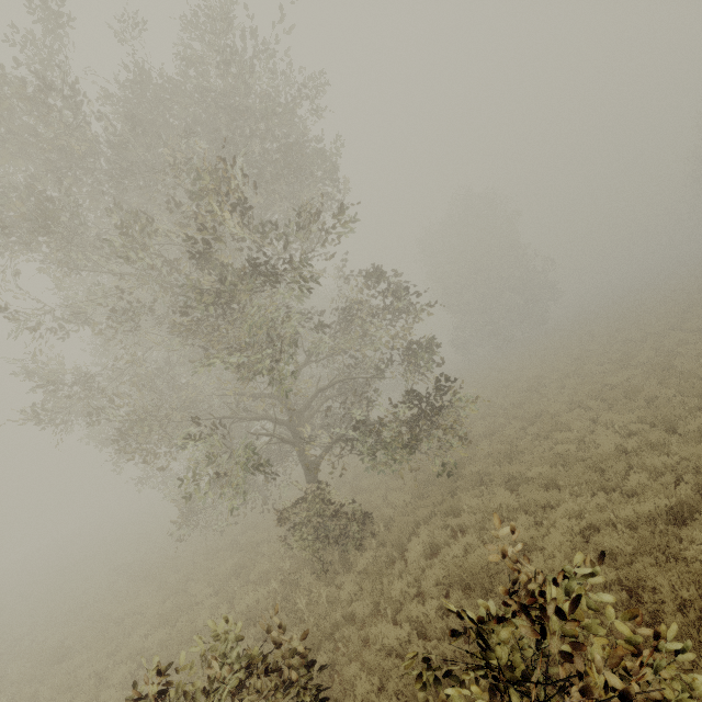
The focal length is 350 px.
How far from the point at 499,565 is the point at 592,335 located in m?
23.5

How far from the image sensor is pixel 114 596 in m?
16.1

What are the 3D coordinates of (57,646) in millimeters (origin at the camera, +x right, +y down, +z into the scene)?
(-10103, 10179, 12086)

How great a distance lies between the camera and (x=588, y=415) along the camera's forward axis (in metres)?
12.4

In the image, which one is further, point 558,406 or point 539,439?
point 558,406

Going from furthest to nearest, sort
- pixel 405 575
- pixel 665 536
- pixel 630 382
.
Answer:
1. pixel 630 382
2. pixel 405 575
3. pixel 665 536

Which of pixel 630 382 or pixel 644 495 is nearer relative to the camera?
pixel 644 495

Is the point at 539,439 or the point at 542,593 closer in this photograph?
the point at 542,593

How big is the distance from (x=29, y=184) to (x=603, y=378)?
2020 centimetres

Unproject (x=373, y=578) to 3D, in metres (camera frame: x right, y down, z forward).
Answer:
(0.56, 5.62, 8.67)

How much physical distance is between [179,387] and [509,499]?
41.5 ft

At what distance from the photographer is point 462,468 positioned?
39.7 feet

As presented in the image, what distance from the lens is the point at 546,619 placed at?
2.24m

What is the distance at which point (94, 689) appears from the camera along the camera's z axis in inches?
351

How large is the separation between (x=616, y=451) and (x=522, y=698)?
369 inches

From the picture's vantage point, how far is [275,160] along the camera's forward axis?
11.3 meters

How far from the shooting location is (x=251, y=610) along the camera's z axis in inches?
381

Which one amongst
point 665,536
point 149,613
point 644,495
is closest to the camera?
point 665,536

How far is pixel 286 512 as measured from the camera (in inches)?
392

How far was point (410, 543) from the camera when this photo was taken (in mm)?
9383

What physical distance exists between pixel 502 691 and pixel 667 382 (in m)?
13.5
